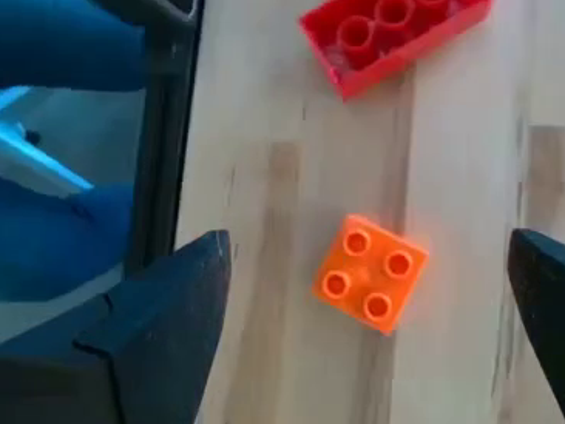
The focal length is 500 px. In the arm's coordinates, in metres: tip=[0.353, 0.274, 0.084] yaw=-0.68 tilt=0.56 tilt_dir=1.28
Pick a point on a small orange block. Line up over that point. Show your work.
Small orange block: pixel (372, 273)
Spot straight below the gripper: (404, 247)
Error right in the image ≈ -0.011 m
Error up in the image ≈ -0.009 m
Image right, in the arm's axes = (cos(yaw), sin(yaw)) = (cos(-0.68), sin(-0.68)) = (0.778, -0.629)
Image up, in the arm's axes = (-sin(yaw), cos(yaw)) = (0.629, 0.778)
Move = error right * image right + error up * image up = -0.011 * (0.778, -0.629) + (-0.009) * (0.629, 0.778) = (-0.014, 0.000) m
Target = tip + move = (0.353, 0.274) + (-0.014, 0.000) = (0.339, 0.274) m
Length of the move = sqrt((-0.014)^2 + 0.000^2) = 0.014 m
Lined up to begin with (within 0.02 m)? 0.014 < 0.02, so yes
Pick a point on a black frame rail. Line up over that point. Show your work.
Black frame rail: pixel (172, 117)
Spot straight below the gripper: (404, 247)
Error right in the image ≈ -0.098 m
Error up in the image ≈ 0.054 m
Image right, in the arm's axes = (cos(yaw), sin(yaw)) = (cos(-0.68), sin(-0.68)) = (0.778, -0.629)
Image up, in the arm's axes = (-sin(yaw), cos(yaw)) = (0.629, 0.778)
Move = error right * image right + error up * image up = -0.098 * (0.778, -0.629) + 0.054 * (0.629, 0.778) = (-0.042, 0.104) m
Target = tip + move = (0.353, 0.274) + (-0.042, 0.104) = (0.311, 0.378) m
Length of the move = sqrt((-0.042)^2 + 0.104^2) = 0.112 m
Lined up to begin with (within 0.02 m)? 0.112 >= 0.02, so no
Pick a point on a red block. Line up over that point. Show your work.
Red block: pixel (395, 10)
Spot straight below the gripper: (404, 247)
Error right in the image ≈ -0.001 m
Error up in the image ≈ 0.087 m
Image right, in the arm's axes = (cos(yaw), sin(yaw)) = (cos(-0.68), sin(-0.68)) = (0.778, -0.629)
Image up, in the arm's axes = (-sin(yaw), cos(yaw)) = (0.629, 0.778)
Move = error right * image right + error up * image up = -0.001 * (0.778, -0.629) + 0.087 * (0.629, 0.778) = (0.054, 0.068) m
Target = tip + move = (0.353, 0.274) + (0.054, 0.068) = (0.407, 0.342) m
Length of the move = sqrt(0.054^2 + 0.068^2) = 0.087 m
Lined up to begin with (within 0.02 m)? 0.087 >= 0.02, so no
